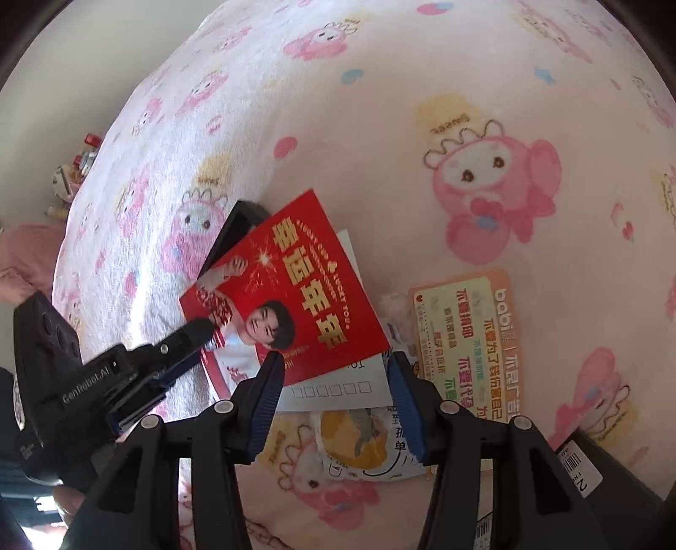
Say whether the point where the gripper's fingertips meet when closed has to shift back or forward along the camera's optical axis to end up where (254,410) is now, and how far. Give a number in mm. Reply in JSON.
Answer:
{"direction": "back", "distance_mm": 55}

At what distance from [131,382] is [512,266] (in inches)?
8.05

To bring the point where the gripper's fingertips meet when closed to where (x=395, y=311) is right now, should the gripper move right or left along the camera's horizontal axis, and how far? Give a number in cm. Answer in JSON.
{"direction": "right", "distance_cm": 2.8}

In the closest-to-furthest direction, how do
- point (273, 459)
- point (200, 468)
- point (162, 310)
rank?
point (200, 468)
point (273, 459)
point (162, 310)

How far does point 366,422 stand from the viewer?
0.398 ft

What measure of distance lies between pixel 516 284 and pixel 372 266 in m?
0.076

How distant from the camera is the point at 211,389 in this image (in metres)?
0.160

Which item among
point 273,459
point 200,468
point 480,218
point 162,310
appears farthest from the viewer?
point 162,310

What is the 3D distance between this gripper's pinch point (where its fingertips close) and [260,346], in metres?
0.043

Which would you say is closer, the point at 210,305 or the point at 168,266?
the point at 210,305

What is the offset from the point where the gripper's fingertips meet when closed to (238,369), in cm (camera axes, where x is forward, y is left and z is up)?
(1.6, 6.0, -1.2)

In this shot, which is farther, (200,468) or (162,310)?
(162,310)

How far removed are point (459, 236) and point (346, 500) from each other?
165 millimetres

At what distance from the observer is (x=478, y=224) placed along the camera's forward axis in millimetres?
116

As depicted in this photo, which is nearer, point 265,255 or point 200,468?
point 200,468

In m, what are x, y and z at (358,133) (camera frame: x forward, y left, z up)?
(0.144, -0.014, 0.100)

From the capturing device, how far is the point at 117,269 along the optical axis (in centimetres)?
22.8

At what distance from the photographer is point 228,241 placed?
16.0cm

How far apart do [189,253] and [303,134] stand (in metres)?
0.125

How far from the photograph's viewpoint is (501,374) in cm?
10.5

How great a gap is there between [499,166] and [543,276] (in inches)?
2.53

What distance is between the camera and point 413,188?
0.130 m

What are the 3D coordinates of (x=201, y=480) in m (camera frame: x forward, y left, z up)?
(0.044, 0.032, -0.045)

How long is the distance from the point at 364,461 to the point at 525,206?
162mm

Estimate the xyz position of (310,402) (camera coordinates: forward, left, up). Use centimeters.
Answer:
(13.2, 1.4, -6.1)

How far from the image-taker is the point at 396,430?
0.377ft

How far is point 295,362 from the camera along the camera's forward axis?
13.1 centimetres
